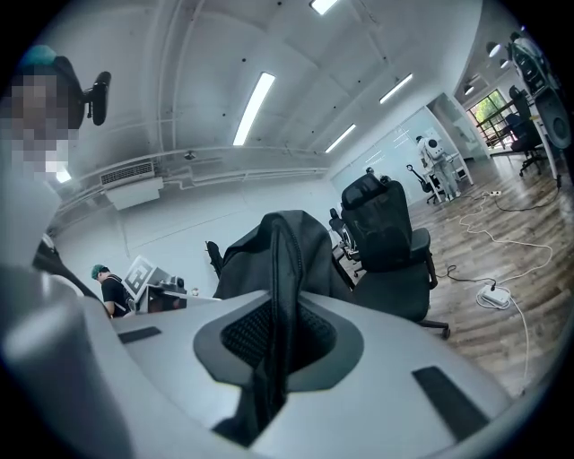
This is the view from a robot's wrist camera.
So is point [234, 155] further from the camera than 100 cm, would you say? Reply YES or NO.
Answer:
YES
